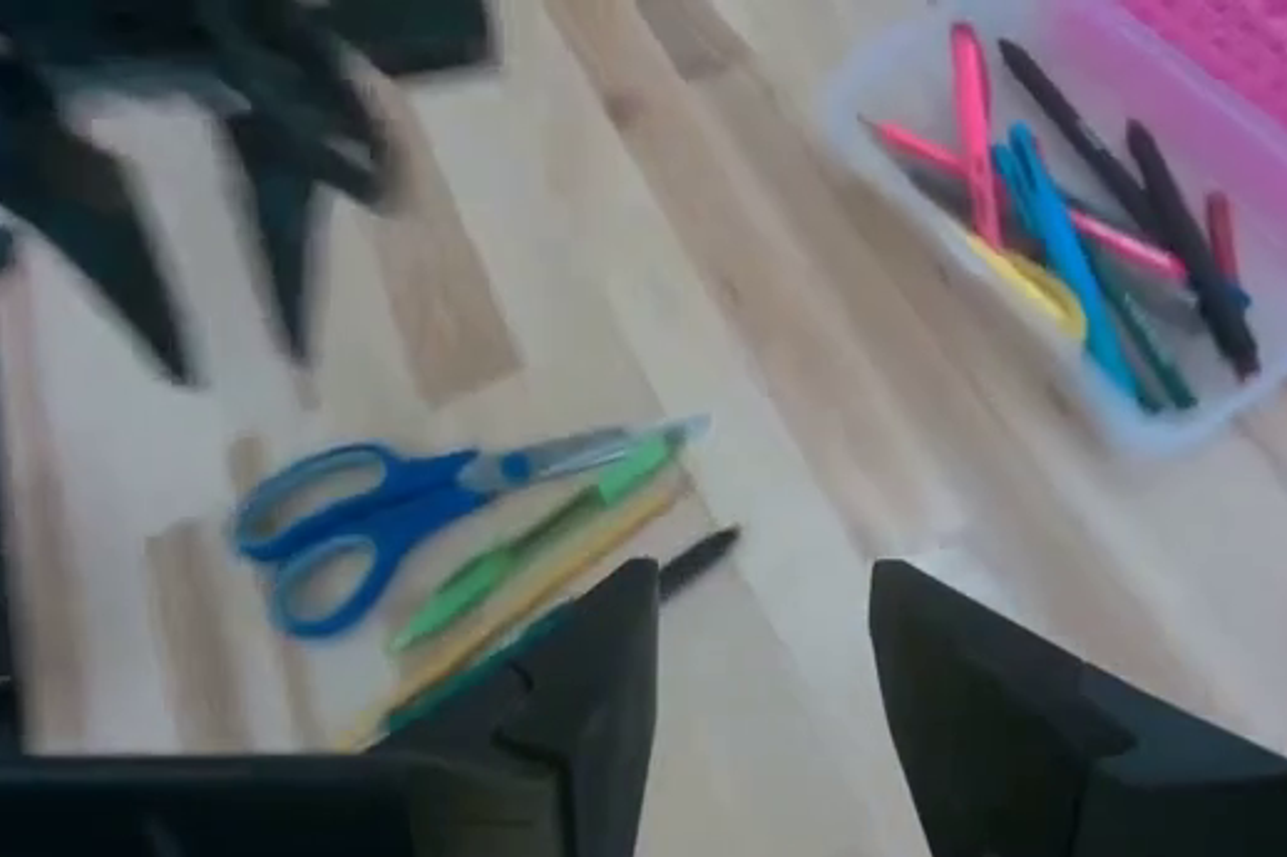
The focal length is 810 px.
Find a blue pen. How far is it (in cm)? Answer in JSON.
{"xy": [1032, 187], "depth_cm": 33.7}
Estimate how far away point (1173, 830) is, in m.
0.05
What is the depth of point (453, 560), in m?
0.32
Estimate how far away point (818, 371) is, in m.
0.34
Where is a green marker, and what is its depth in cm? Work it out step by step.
Pixel: (503, 560)
Edge pixels: (391, 641), (676, 437)
Size in the image = sqrt((676 - 391)**2 + (641 - 437)**2) = 350 px
Actual size ~ 13.7 cm
Distance = focal length * actual size / size in the image = 810 * 13.7 / 350 = 31.7 cm
